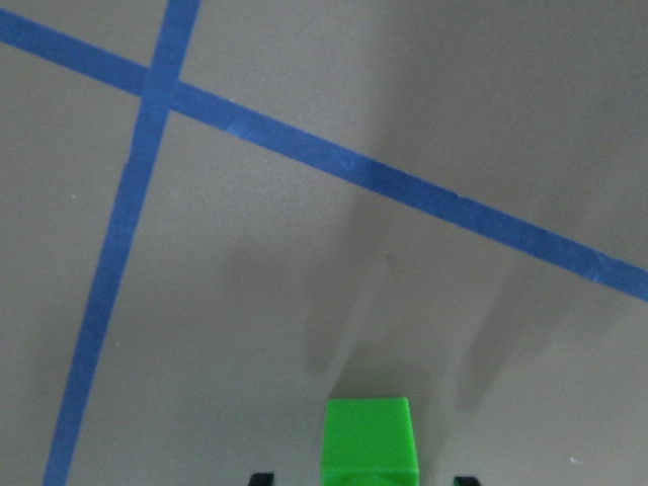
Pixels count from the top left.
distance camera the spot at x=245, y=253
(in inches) Maybe 7 in.
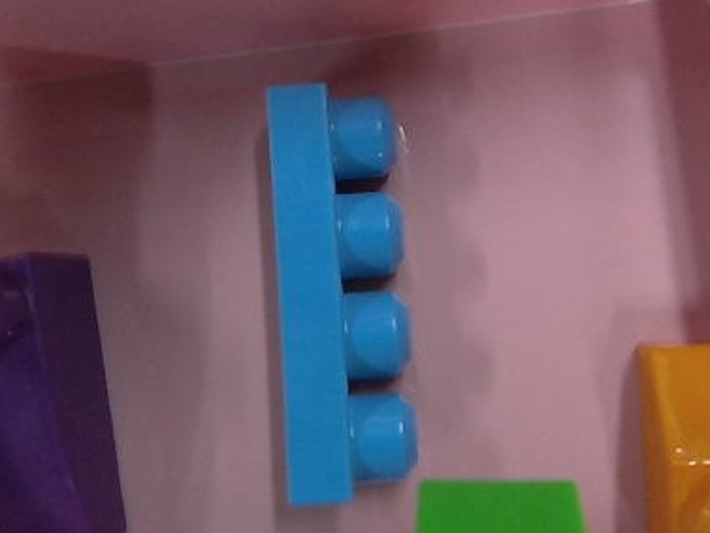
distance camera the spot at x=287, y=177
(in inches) Maybe 11 in.
